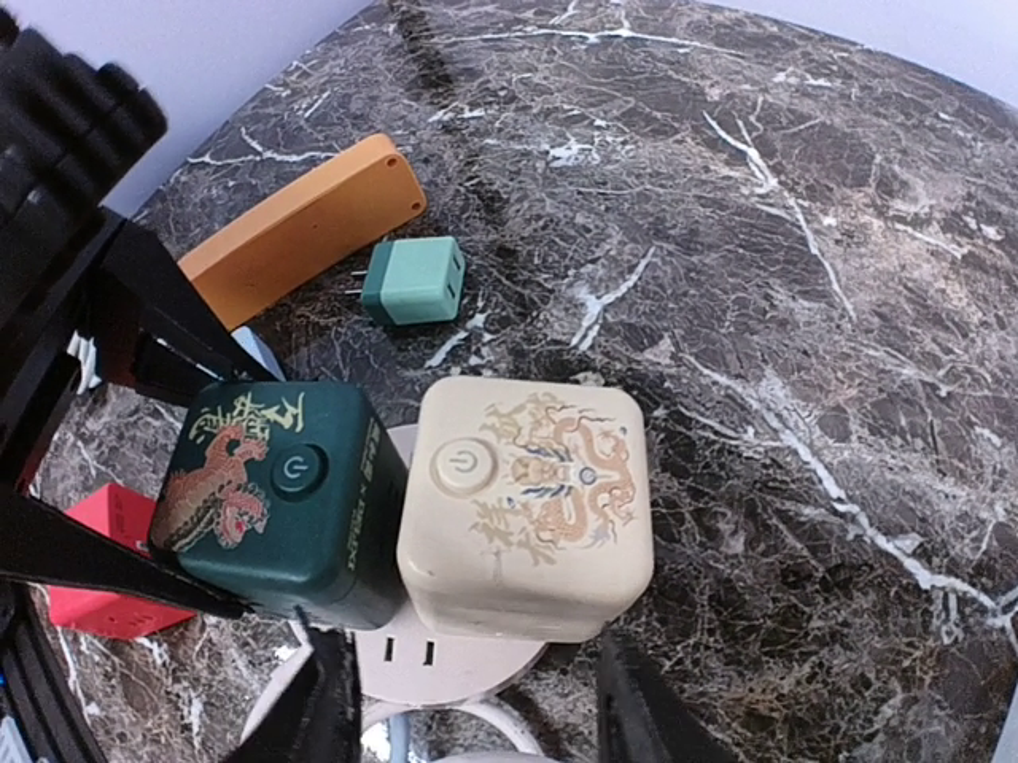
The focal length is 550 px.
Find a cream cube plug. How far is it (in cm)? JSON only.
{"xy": [528, 541], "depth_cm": 11.2}
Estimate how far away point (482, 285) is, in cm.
28.1
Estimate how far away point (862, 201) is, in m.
0.243
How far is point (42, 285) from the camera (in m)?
0.096
